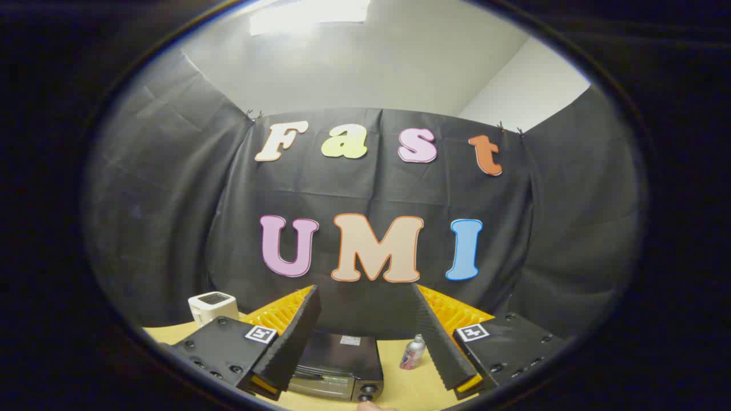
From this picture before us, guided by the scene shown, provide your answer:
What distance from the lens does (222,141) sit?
0.755 metres

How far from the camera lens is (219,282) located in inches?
27.66

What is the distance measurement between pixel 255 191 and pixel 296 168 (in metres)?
0.253

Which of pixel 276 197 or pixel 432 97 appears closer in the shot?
pixel 276 197

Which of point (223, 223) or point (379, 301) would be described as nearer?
point (379, 301)

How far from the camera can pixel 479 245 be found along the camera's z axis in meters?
0.707

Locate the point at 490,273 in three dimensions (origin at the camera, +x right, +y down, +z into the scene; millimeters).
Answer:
(548, 313, 677)

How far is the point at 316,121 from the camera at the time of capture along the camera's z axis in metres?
0.910

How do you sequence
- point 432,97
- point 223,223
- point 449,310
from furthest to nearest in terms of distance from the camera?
point 432,97, point 223,223, point 449,310

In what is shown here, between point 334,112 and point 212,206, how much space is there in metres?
0.926

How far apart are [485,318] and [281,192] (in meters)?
0.888

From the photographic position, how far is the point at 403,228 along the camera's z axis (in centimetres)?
71.5

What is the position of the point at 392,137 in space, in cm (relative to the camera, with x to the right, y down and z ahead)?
(11.1, -41.9, 84.0)

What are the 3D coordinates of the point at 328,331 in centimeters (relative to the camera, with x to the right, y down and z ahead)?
(-17.8, 59.0, 63.7)

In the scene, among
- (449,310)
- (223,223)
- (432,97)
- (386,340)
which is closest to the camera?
(449,310)

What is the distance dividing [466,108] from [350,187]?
6.934 feet

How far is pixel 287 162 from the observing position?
0.841 metres

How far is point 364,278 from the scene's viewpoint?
2.257 ft

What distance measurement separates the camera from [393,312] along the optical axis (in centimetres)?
65.5

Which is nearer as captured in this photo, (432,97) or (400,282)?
(400,282)

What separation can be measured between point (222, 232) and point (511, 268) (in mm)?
1495

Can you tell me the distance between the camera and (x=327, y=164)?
818 mm

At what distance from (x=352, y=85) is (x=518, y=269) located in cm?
238.0
